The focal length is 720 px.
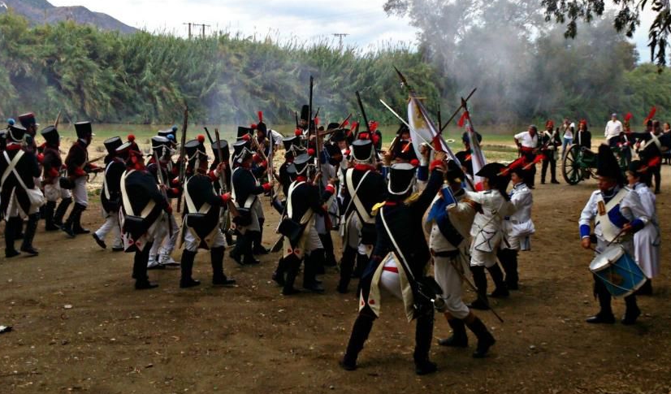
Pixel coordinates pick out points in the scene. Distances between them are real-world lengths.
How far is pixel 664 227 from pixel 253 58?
23.7 metres

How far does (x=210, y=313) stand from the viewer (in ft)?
26.0

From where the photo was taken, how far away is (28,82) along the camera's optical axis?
26336mm

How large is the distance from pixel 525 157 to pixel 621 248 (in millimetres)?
1579

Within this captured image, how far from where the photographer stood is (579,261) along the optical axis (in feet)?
34.8

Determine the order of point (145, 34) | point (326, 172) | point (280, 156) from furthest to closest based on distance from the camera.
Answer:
point (145, 34) > point (280, 156) > point (326, 172)

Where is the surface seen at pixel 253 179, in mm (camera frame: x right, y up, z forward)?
(-1125, 233, 9845)

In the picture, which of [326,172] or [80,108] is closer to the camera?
[326,172]

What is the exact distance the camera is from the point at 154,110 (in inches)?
1163

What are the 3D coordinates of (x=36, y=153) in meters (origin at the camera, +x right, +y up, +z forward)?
(-4.88, 0.70, 11.69)

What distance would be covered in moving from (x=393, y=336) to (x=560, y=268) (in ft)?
12.9

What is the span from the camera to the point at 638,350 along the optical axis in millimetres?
6823

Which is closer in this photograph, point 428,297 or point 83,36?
point 428,297

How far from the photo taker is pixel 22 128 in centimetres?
1111

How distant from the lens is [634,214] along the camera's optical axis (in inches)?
289

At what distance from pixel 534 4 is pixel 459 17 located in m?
4.46

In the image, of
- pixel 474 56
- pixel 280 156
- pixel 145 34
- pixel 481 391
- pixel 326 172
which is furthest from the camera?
pixel 474 56

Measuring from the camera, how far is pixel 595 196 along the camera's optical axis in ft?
25.4

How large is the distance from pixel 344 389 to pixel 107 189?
6198 millimetres

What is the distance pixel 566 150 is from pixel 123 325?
15160mm

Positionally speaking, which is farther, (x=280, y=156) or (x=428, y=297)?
(x=280, y=156)

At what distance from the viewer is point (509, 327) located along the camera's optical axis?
7.49m

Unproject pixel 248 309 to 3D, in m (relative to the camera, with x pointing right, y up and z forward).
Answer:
(-0.98, -1.27, 8.11)
